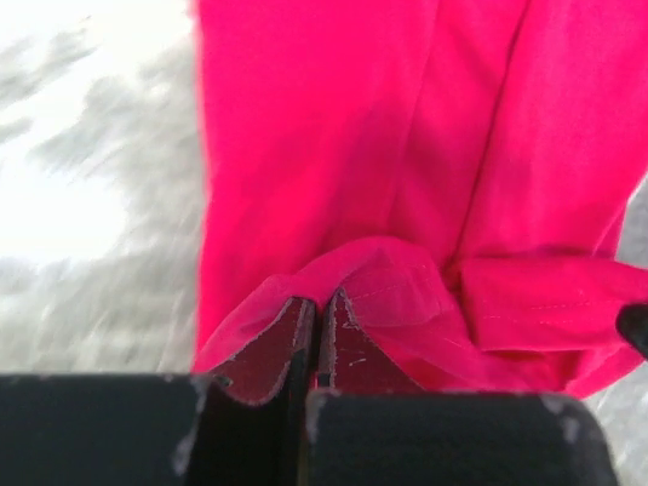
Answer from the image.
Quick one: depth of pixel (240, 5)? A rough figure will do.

0.17 m

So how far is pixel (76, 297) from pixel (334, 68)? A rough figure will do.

0.14 m

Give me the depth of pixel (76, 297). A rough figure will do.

0.20 m

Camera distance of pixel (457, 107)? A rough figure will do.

0.20 m

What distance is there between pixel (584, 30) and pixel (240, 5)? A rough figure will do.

0.15 m

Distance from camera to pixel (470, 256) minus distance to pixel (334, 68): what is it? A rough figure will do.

0.03 m

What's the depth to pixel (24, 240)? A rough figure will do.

0.18 m

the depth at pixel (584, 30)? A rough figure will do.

0.20 m

